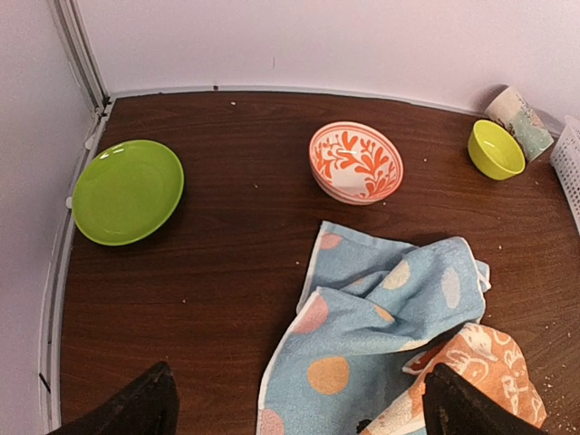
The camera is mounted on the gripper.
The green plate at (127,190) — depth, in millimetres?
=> 342 mm
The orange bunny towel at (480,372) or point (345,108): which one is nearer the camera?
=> The orange bunny towel at (480,372)
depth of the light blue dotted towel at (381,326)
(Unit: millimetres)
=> 289 mm
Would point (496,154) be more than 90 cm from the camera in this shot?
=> Nope
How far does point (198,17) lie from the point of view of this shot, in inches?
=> 14.0 in
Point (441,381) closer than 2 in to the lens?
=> Nope
